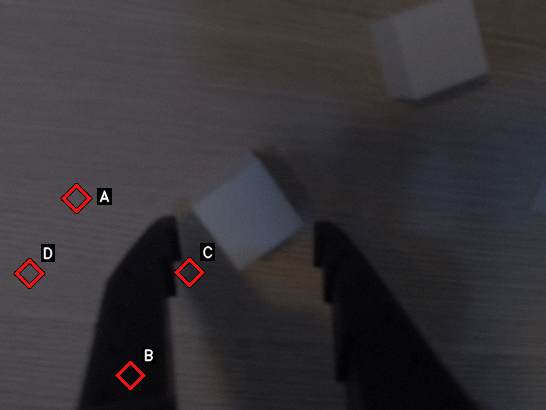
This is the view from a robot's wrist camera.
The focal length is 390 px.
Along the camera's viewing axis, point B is 0.07 metres out.
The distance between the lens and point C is 0.14 metres.
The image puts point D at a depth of 0.13 metres.
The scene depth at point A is 0.13 metres.
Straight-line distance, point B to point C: 0.08 metres.
